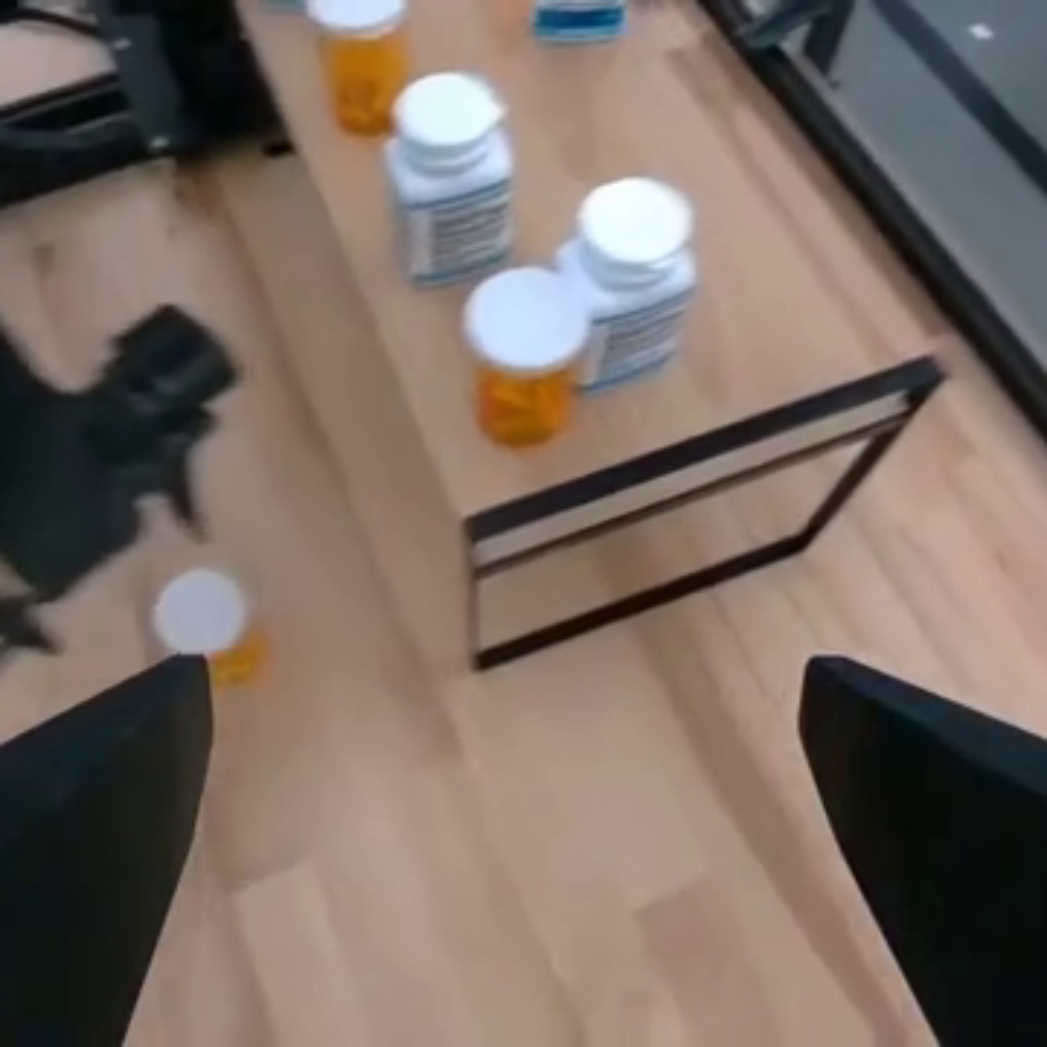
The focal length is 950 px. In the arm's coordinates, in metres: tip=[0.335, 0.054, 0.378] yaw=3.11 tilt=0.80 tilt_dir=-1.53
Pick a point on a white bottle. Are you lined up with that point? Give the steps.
White bottle: pixel (446, 149)
Spot straight below the gripper: (503, 906)
Offset right in the picture ≈ -0.016 m
Offset up in the picture ≈ 0.257 m
Picture right, in the arm's axes = (cos(yaw), sin(yaw)) = (cos(3.11), sin(3.11)) = (-1.000, 0.032)
Picture up, in the arm's axes = (-sin(yaw), cos(yaw)) = (-0.032, -1.000)
Move = offset right × picture right + offset up × picture up = -0.016 × (-1.000, 0.032) + 0.257 × (-0.032, -1.000) = (0.008, -0.258) m
New position = tip + move = (0.335, 0.054) + (0.008, -0.258) = (0.343, -0.204) m
Distance to move = √(0.008² + (-0.258)²) = 0.258 m
Lined up (within 0.02 m)? 0.258 ≥ 0.02, so no
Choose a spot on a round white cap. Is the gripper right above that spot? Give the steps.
Round white cap: pixel (199, 612)
Spot straight below the gripper: (503, 906)
Offset right in the picture ≈ -0.150 m
Offset up in the picture ≈ 0.136 m
Picture right, in the arm's axes = (cos(yaw), sin(yaw)) = (cos(3.11), sin(3.11)) = (-1.000, 0.032)
Picture up, in the arm's axes = (-sin(yaw), cos(yaw)) = (-0.032, -1.000)
Move = offset right × picture right + offset up × picture up = -0.150 × (-1.000, 0.032) + 0.136 × (-0.032, -1.000) = (0.146, -0.141) m
New position = tip + move = (0.335, 0.054) + (0.146, -0.141) = (0.481, -0.087) m
Distance to move = √(0.146² + (-0.141)²) = 0.203 m
Lined up (within 0.02 m)? 0.203 ≥ 0.02, so no
